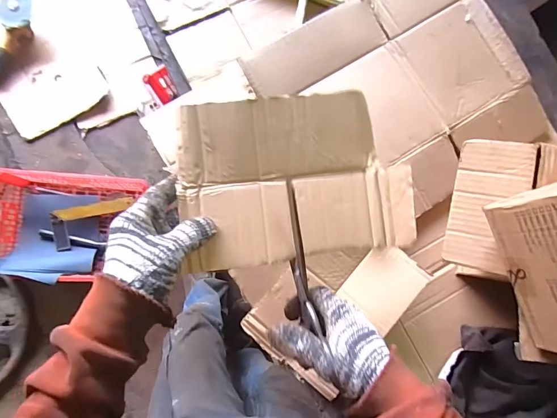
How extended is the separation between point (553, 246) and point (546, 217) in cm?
2.9

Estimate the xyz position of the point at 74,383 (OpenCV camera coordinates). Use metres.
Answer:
(-0.157, 0.134, 0.279)

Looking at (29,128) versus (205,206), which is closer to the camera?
(205,206)

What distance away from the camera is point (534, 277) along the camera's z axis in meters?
0.38

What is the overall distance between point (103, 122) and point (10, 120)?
26.7 centimetres

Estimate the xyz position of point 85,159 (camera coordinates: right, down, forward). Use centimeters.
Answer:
(-62.7, -16.2, 118.0)

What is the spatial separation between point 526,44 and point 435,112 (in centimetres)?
21.8

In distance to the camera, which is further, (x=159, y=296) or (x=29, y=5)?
(x=29, y=5)

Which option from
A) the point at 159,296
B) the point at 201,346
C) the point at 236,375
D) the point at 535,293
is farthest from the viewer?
the point at 236,375

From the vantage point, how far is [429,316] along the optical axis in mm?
551

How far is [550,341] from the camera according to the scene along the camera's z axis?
1.264 feet

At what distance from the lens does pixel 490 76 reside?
577mm

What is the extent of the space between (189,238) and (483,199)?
362 millimetres

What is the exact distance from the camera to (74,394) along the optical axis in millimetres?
279

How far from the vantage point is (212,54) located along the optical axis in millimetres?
575

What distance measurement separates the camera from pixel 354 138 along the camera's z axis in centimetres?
41.2

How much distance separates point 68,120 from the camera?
1180 millimetres

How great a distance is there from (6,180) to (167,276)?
976 mm

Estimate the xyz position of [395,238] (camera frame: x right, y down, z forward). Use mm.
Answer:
(132, 33, 409)

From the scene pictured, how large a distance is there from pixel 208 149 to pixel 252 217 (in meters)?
0.09

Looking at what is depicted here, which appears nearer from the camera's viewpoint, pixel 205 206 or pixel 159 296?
pixel 159 296

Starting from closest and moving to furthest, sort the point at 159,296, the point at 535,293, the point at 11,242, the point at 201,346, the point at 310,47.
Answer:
the point at 159,296 < the point at 535,293 < the point at 310,47 < the point at 201,346 < the point at 11,242

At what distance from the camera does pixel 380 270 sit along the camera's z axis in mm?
525
